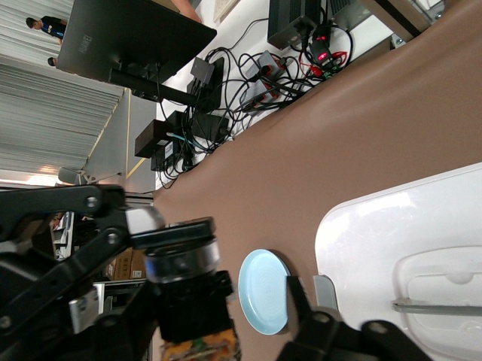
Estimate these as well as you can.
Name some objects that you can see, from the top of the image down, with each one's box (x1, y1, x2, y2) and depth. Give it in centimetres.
- black computer monitor: [56, 0, 217, 105], 79.1 cm
- black power supply box: [267, 0, 321, 50], 65.4 cm
- black power supply box: [191, 112, 229, 143], 93.7 cm
- black power supply box: [135, 120, 173, 158], 109.2 cm
- light blue plate: [238, 250, 289, 335], 67.8 cm

